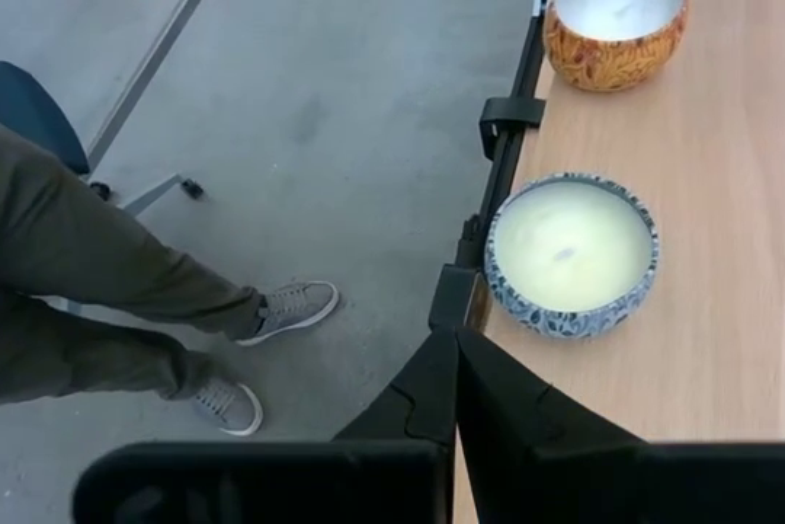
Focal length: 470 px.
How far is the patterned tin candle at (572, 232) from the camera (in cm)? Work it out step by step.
Actual span ≈ 6.5 cm
Edge pixels: (564, 336), (577, 174)
Apparent span = sqrt((577 - 564)^2 + (336 - 174)^2) = 163 px
Depth = focal length * actual span / apparent span = 470 * 6.5 / 163 = 18.7 cm
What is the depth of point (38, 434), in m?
1.355
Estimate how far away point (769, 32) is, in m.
0.223
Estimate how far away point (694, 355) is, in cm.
17.7
